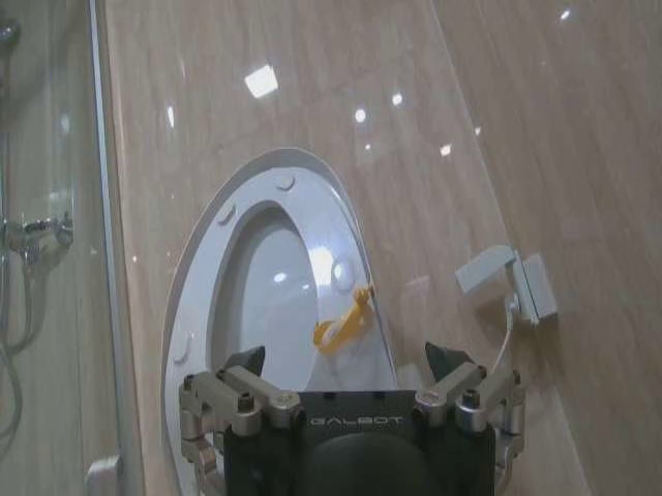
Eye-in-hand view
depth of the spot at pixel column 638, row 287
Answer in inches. 13.7 inches.
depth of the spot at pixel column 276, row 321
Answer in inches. 22.2 inches.
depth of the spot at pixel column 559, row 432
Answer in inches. 25.9 inches.
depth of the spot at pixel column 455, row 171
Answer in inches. 31.6 inches.
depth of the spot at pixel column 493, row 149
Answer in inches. 27.1 inches.
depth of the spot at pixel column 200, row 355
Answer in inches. 21.0 inches.
